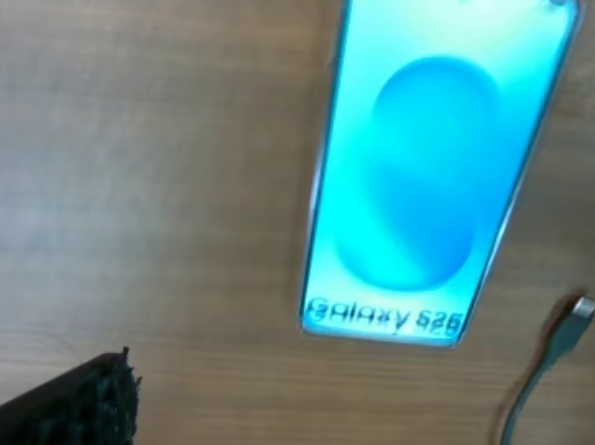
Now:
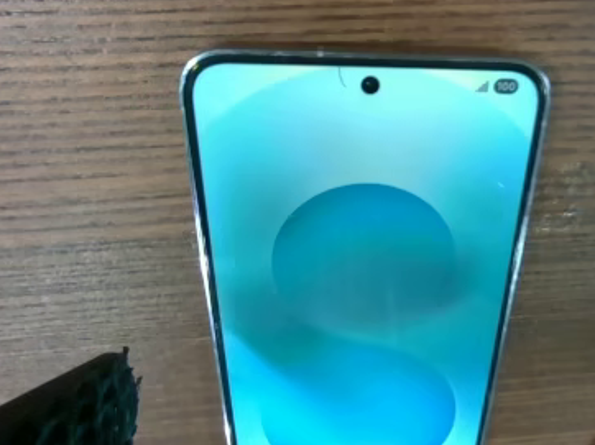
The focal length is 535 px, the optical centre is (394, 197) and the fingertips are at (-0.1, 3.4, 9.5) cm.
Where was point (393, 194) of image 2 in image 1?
[467, 70]
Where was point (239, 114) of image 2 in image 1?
out of view
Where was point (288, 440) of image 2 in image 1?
[351, 251]
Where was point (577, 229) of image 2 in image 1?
[580, 124]
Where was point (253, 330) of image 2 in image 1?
[351, 158]
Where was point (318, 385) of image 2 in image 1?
[384, 208]
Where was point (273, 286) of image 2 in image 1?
[372, 126]
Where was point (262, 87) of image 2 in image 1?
out of view
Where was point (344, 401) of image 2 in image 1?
[397, 224]
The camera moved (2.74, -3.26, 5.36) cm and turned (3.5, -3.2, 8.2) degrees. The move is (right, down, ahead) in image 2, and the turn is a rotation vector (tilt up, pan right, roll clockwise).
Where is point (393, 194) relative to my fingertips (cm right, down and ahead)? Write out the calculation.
In image 1: (467, 70)
Lens distortion: small
Corrected for the turn = (467, 70) rotated by (-3.5, 3.2, -8.2) degrees = (480, 92)
Parallax in y = 92 - 194 = -102 px
Pixels from centre = 92 - 197 = -105 px
Depth = (focal length * move down - pixels from centre * move ahead) / parallax = (535 * (-3.26) - (-105) * 5.36) / (-102) = (-1744.1 - (-562.8)) / (-102) = -1181.3 / (-102) = 11.6 cm
Right of the camera = (x - centre x) * depth / focal length = (393 - 394) * 11.6 / 535 = 0.0 cm
Down from the camera = (y - centre y) * depth / focal length = (194 - 197) * 11.6 / 535 = -0.1 cm
Offset = (right, down, depth) - fingertips = (0.0, -0.1, 11.6) - (-0.1, 3.4, 9.5) = (0.1, -3.5, 2.1) cm
If I closed now, would that point be between the fingertips? no
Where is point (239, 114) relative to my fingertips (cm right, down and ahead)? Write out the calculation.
In image 1: out of view, so can't triangulate
Estimated depth ~ 10.3 cm
Right of the camera = (x - centre x) * depth / focal length = (239 - 394) * 10.3 / 535 = -3.0 cm
Down from the camera = (y - centre y) * depth / focal length = (114 - 197) * 10.3 / 535 = -1.6 cm
Offset = (right, down, depth) - fingertips = (-3.0, -1.6, 10.3) - (-0.1, 3.4, 9.5) = (-2.9, -5.0, 0.8) cm
If I closed now, would that point be between the fingertips? no
